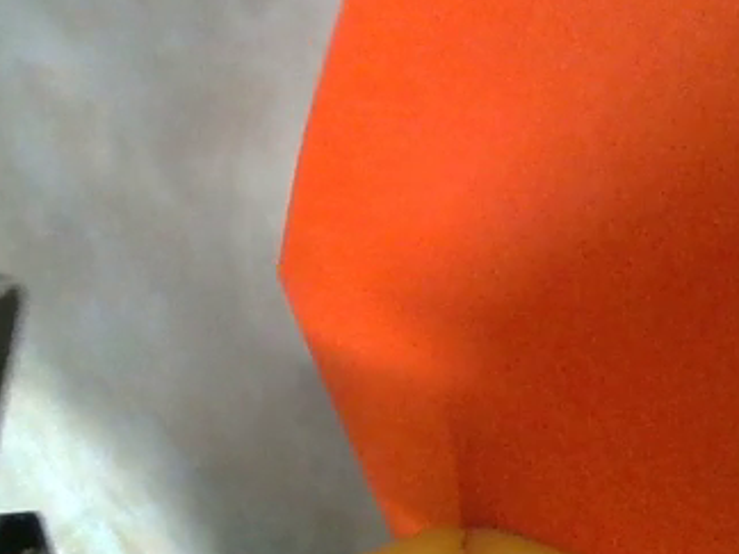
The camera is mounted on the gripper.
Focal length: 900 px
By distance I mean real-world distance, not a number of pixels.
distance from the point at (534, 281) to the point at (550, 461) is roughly 17 millimetres
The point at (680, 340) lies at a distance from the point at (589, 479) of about 16 millimetres.
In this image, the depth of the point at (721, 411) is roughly 72 millimetres.
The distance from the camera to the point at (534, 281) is 78 millimetres.
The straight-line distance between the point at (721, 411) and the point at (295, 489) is 89 millimetres.
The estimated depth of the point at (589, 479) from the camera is 80 millimetres.
